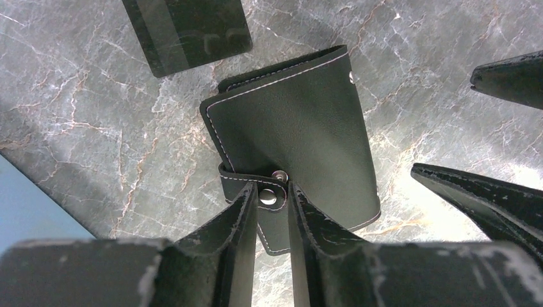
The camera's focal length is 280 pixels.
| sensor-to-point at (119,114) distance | 0.147 m |
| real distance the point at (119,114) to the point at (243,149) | 0.069 m |
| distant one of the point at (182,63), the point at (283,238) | The point at (283,238) |
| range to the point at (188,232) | 0.176 m |
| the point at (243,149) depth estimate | 0.143 m |
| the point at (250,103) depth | 0.136 m |
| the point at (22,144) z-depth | 0.146 m |
